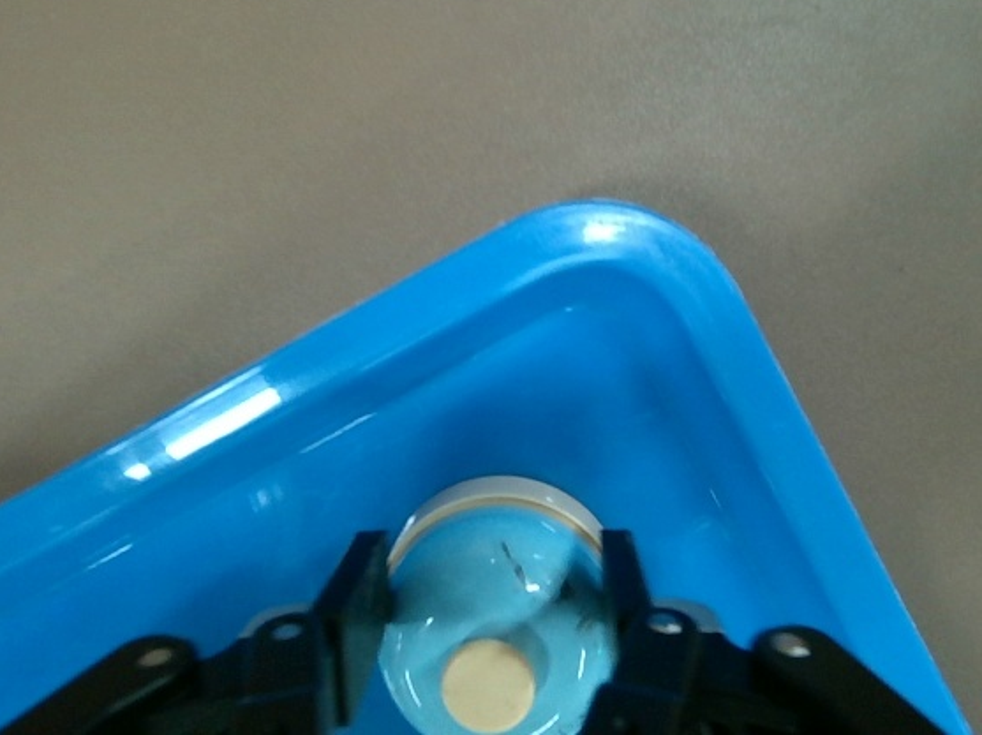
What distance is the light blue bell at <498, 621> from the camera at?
The light blue bell at <498, 621> appears at a camera distance of 146 mm.

